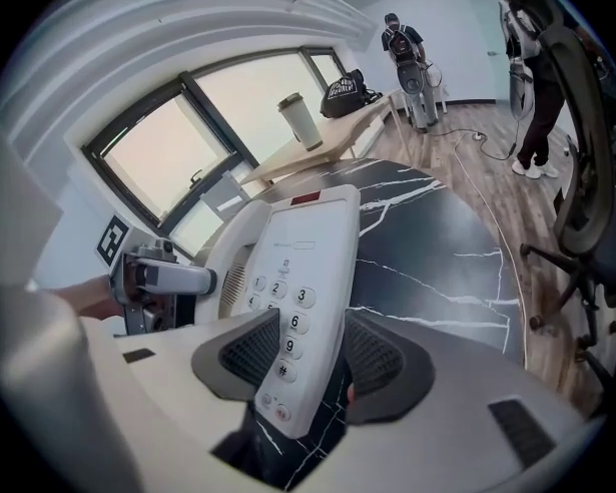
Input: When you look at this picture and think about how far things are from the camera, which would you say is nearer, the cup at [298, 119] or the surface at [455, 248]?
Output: The surface at [455, 248].
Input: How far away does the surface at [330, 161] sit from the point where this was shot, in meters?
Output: Roughly 0.39 meters.
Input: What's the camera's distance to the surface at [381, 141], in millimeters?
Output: Roughly 1911 millimeters.
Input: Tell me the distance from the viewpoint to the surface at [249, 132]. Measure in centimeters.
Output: Roughly 117 centimeters.
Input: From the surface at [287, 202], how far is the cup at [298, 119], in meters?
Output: Roughly 0.41 meters.
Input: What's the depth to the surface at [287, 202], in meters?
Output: Roughly 0.17 meters.
